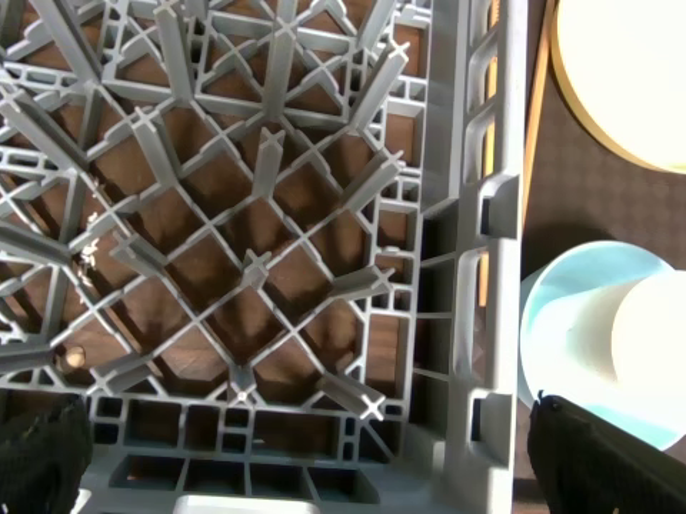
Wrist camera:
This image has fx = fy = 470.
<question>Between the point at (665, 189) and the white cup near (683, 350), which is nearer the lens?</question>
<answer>white cup near (683, 350)</answer>
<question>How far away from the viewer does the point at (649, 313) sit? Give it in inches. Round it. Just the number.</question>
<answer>9</answer>
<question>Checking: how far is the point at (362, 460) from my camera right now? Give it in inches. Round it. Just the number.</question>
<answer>11</answer>
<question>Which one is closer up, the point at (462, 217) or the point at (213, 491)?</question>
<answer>point at (213, 491)</answer>
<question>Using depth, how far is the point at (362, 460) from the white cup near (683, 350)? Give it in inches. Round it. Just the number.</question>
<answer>7</answer>
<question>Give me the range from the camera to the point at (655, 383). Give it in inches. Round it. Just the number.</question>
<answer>9</answer>
